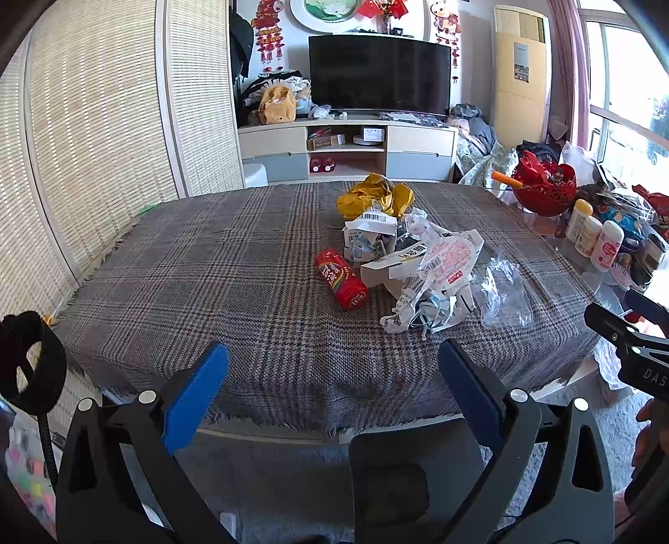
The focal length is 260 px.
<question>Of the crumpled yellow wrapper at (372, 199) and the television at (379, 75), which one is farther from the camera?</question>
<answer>television</answer>
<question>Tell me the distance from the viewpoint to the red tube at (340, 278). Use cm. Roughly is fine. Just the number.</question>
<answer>30</answer>
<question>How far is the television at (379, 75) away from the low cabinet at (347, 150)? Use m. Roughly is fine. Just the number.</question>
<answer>0.70</answer>
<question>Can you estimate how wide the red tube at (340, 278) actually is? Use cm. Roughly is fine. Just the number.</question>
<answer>3</answer>
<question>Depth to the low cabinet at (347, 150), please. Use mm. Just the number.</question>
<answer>1530</answer>
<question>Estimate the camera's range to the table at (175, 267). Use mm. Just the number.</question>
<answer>374</answer>
